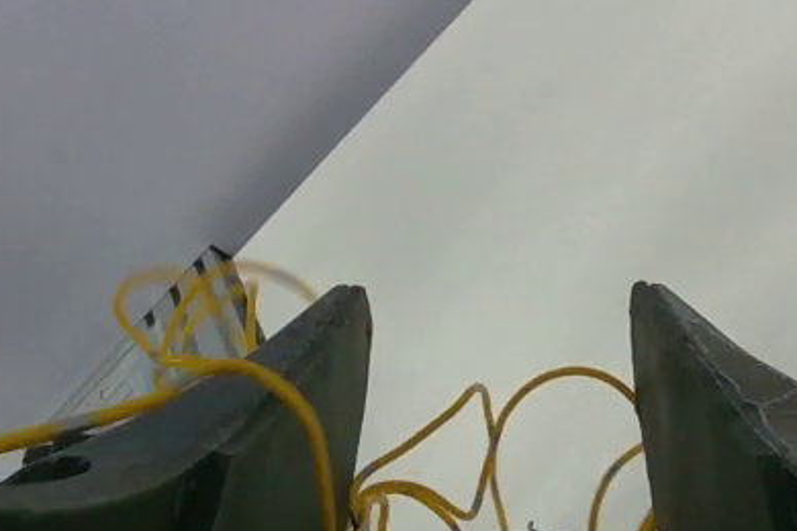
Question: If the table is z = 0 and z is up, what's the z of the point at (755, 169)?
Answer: 0 inches.

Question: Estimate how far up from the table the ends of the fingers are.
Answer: 9 inches.

